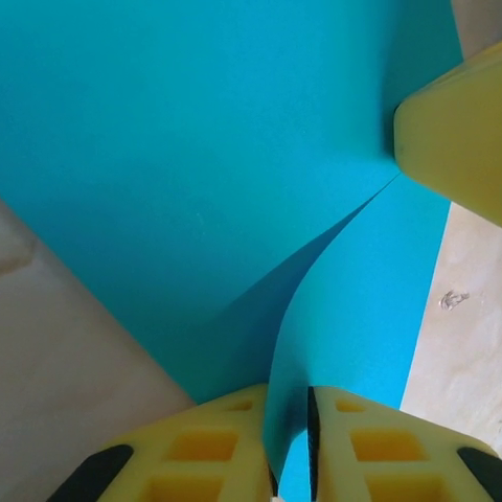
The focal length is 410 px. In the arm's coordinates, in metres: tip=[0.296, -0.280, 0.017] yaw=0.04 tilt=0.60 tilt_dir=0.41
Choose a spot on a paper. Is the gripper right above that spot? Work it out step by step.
Paper: pixel (195, 157)
Where the gripper would land: (294, 404)
Offset right in the picture: about -0.020 m
Offset up in the picture: about 0.056 m
Picture right, in the arm's axes = (cos(yaw), sin(yaw)) = (cos(0.04), sin(0.04)) = (0.999, 0.040)
Picture up, in the arm's axes = (-sin(yaw), cos(yaw)) = (-0.040, 0.999)
Move = offset right * picture right + offset up * picture up = -0.020 * (0.999, 0.040) + 0.056 * (-0.040, 0.999) = (-0.022, 0.055) m
Goal = tip + move = (0.296, -0.280) + (-0.022, 0.055) = (0.274, -0.225) m
Distance to move = sqrt((-0.022)^2 + 0.055^2) = 0.059 m
Lined up (within 0.02 m)? 0.059 >= 0.02, so no
